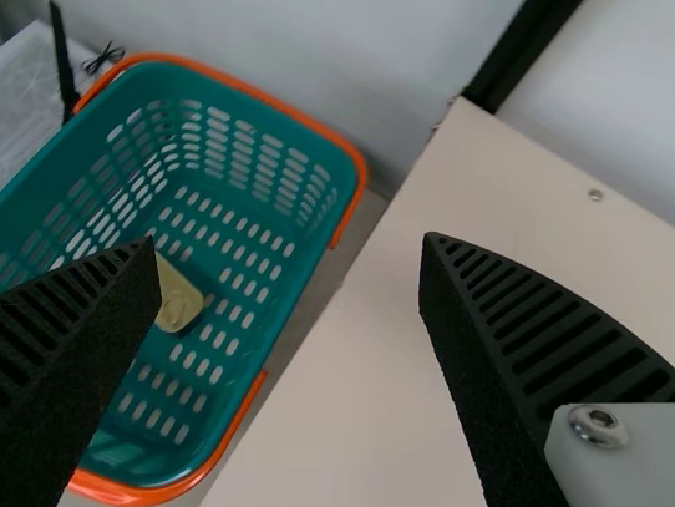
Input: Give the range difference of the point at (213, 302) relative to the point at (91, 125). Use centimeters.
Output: 14.3
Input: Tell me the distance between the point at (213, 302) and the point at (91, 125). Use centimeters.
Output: 24.6
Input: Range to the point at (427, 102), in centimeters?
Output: 56.6
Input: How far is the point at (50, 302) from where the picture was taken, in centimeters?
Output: 9.9
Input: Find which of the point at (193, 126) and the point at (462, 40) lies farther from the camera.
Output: point at (193, 126)
